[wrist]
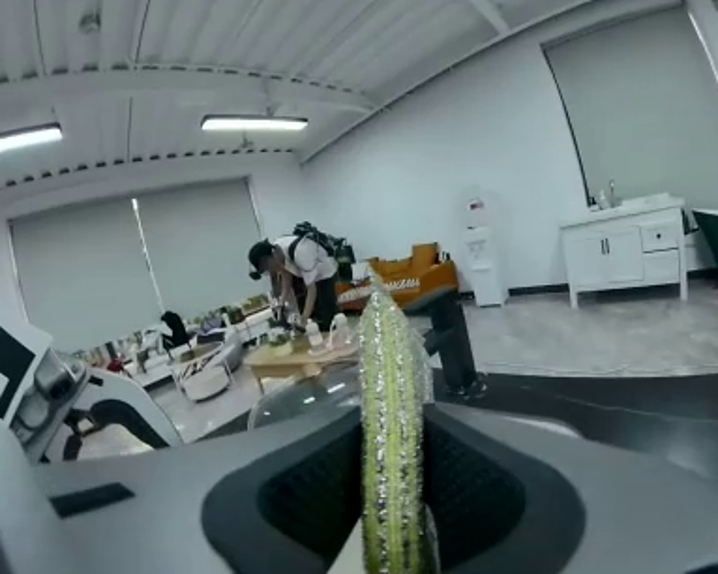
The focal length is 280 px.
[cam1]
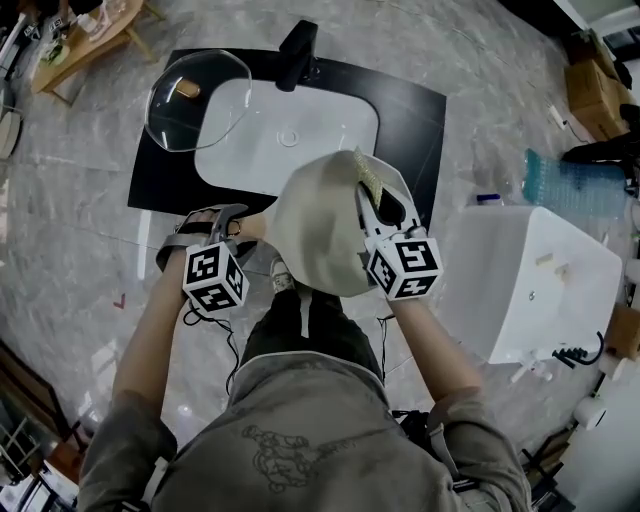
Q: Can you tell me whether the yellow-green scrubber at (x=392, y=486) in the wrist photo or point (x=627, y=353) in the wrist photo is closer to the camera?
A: yellow-green scrubber at (x=392, y=486) in the wrist photo
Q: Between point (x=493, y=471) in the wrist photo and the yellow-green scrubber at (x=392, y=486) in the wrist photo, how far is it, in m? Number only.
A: 0.03
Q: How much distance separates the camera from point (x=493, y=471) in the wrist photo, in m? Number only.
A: 0.06
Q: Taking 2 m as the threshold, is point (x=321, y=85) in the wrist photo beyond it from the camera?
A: Yes
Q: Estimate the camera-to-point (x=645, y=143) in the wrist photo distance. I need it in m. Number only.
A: 1.62
